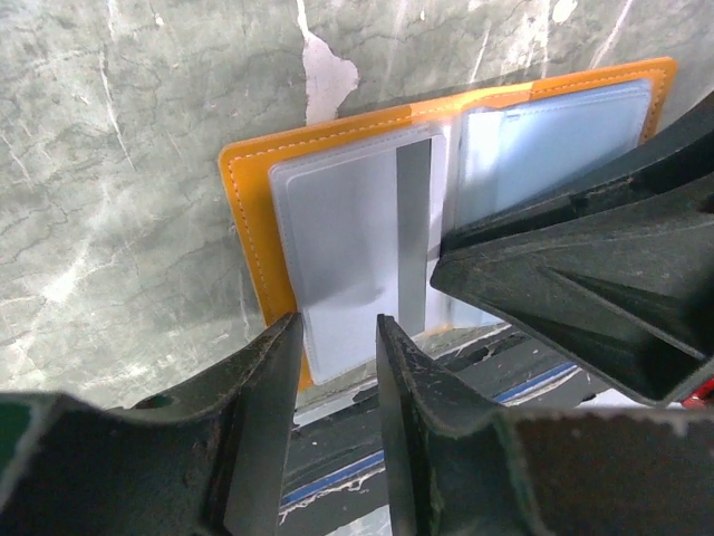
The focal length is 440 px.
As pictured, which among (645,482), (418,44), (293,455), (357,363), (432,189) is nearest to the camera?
(645,482)

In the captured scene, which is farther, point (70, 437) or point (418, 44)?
point (418, 44)

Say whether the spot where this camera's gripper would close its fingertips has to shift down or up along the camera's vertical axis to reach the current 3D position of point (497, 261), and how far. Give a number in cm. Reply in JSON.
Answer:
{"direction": "up", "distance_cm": 2.2}

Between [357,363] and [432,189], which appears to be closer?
[432,189]

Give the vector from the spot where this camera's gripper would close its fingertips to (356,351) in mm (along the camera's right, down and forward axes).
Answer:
(-1, 13, 25)

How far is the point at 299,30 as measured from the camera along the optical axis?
4.33 inches

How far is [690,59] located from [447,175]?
0.113 metres

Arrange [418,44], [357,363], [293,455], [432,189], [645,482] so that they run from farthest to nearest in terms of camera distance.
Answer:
[357,363] → [432,189] → [418,44] → [293,455] → [645,482]

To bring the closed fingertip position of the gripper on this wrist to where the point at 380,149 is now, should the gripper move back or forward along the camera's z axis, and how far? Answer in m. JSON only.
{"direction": "back", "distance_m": 0.019}

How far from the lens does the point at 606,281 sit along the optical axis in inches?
5.11

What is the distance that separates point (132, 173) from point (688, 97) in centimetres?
21.3

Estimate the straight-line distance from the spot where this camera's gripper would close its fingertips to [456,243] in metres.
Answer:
0.046

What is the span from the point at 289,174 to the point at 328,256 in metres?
0.031

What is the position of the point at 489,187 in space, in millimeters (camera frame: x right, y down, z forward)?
(46, -29, 150)

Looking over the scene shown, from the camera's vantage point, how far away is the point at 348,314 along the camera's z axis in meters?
0.161

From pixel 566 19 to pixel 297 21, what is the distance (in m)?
0.088

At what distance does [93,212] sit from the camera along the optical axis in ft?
0.377

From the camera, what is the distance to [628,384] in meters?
0.135

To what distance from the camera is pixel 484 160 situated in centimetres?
14.5

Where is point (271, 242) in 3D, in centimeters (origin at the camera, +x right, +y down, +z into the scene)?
(-2.6, -0.9, 13.6)

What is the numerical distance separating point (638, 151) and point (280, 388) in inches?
5.23

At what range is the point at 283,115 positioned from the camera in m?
0.120

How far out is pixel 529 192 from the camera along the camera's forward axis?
0.508ft

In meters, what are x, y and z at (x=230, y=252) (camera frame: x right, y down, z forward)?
(-0.039, -0.006, 0.137)

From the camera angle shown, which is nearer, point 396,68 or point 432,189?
point 396,68

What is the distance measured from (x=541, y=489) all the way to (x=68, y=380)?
0.505 feet

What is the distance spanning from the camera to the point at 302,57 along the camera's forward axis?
0.114m
